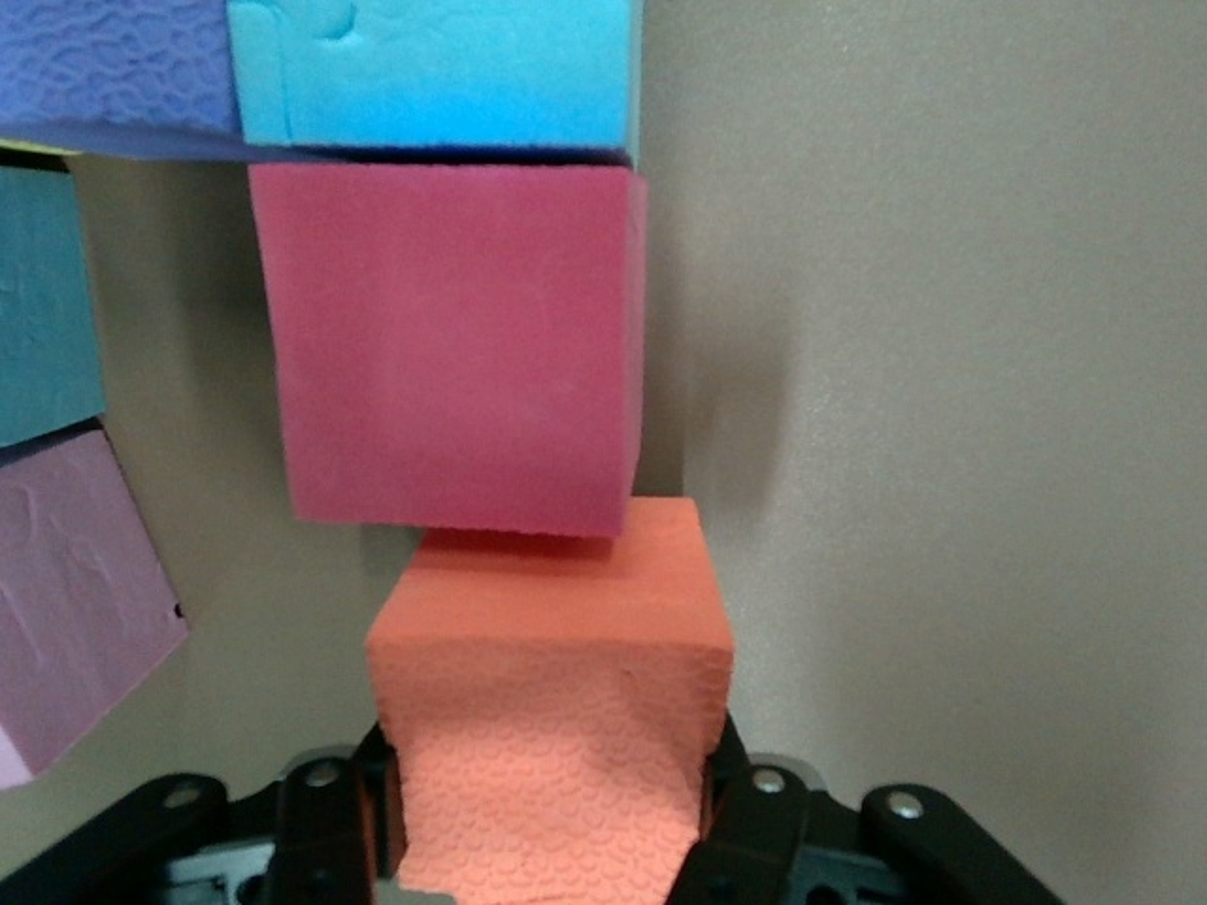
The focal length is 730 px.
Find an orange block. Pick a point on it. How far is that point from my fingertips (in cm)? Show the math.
Where the fingertips would meet: at (563, 736), depth ≈ 16.4 cm
Orange block: at (551, 670), depth ≈ 11.8 cm
Forward = object depth − fingertip depth = 11.8 − 16.4 = -4.6 cm
Right of the fingertips ≈ 0.1 cm
Down from the fingertips ≈ -2.8 cm
Distance = √(forward² + right² + down²) = √((-4.6)² + 0.1² + (-2.8)²) = 5.4 cm
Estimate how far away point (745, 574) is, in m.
0.189
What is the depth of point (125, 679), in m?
0.184
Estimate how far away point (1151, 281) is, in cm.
15.9
